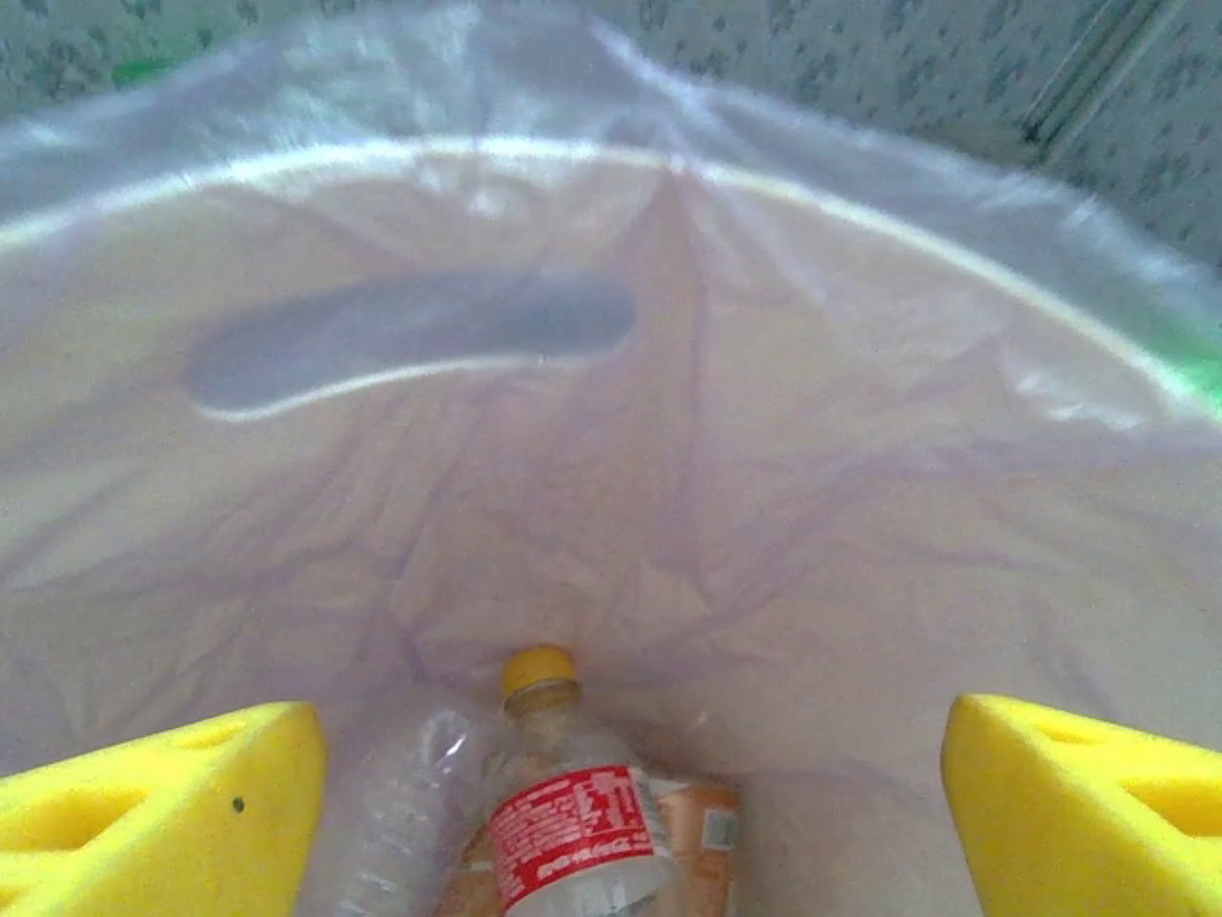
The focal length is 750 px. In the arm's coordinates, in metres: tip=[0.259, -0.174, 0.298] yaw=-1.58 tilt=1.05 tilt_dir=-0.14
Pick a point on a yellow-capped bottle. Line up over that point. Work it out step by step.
Yellow-capped bottle: pixel (554, 824)
Spot straight below the gripper: (504, 876)
Offset right in the picture ≈ 0.014 m
Offset up in the picture ≈ 0.015 m
Picture right, in the arm's axes = (cos(yaw), sin(yaw)) = (cos(-1.58), sin(-1.58)) = (-0.009, -1.000)
Picture up, in the arm's axes = (-sin(yaw), cos(yaw)) = (1.000, -0.009)
Move = offset right × picture right + offset up × picture up = 0.014 × (-0.009, -1.000) + 0.015 × (1.000, -0.009) = (0.015, -0.014) m
Goal = tip + move = (0.259, -0.174) + (0.015, -0.014) = (0.274, -0.188) m
Length of the move = √(0.015² + (-0.014)²) = 0.021 m
Lined up before the move (within 0.02 m)? 0.021 ≥ 0.02, so no
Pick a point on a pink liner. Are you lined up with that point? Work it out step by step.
Pink liner: pixel (631, 478)
Spot straight below the gripper: (504, 876)
Offset right in the picture ≈ 0.020 m
Offset up in the picture ≈ 0.097 m
Picture right, in the arm's axes = (cos(yaw), sin(yaw)) = (cos(-1.58), sin(-1.58)) = (-0.009, -1.000)
Picture up, in the arm's axes = (-sin(yaw), cos(yaw)) = (1.000, -0.009)
Move = offset right × picture right + offset up × picture up = 0.020 × (-0.009, -1.000) + 0.097 × (1.000, -0.009) = (0.097, -0.021) m
Goal = tip + move = (0.259, -0.174) + (0.097, -0.021) = (0.356, -0.195) m
Length of the move = √(0.097² + (-0.021)²) = 0.099 m
Lined up (within 0.02 m)? 0.099 ≥ 0.02, so no
